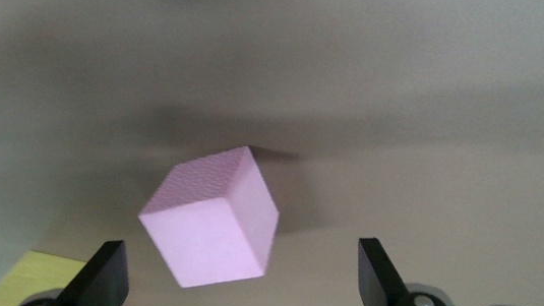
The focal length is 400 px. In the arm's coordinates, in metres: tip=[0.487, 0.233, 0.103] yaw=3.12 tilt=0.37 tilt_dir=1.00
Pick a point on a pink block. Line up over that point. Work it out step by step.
Pink block: at (209, 219)
Going straight down, the gripper lands at: (284, 124)
Error right in the image ≈ -0.033 m
Error up in the image ≈ -0.035 m
Image right, in the arm's axes = (cos(yaw), sin(yaw)) = (cos(3.12), sin(3.12)) = (-1.000, 0.022)
Image up, in the arm's axes = (-sin(yaw), cos(yaw)) = (-0.022, -1.000)
Move = error right × image right + error up × image up = -0.033 × (-1.000, 0.022) + (-0.035) × (-0.022, -1.000) = (0.034, 0.034) m
Target = tip + move = (0.487, 0.233) + (0.034, 0.034) = (0.521, 0.267) m
Length of the move = √(0.034² + 0.034²) = 0.048 m
Lined up before moving (within 0.02 m)? 0.048 ≥ 0.02, so no
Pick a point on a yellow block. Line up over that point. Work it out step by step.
Yellow block: at (38, 272)
Going straight down, the gripper lands at: (284, 124)
Error right in the image ≈ -0.213 m
Error up in the image ≈ -0.157 m
Image right, in the arm's axes = (cos(yaw), sin(yaw)) = (cos(3.12), sin(3.12)) = (-1.000, 0.022)
Image up, in the arm's axes = (-sin(yaw), cos(yaw)) = (-0.022, -1.000)
Move = error right × image right + error up × image up = -0.213 × (-1.000, 0.022) + (-0.157) × (-0.022, -1.000) = (0.216, 0.152) m
Target = tip + move = (0.487, 0.233) + (0.216, 0.152) = (0.703, 0.385) m
Length of the move = √(0.216² + 0.152²) = 0.264 m
Lined up before moving (within 0.02 m)? 0.264 ≥ 0.02, so no
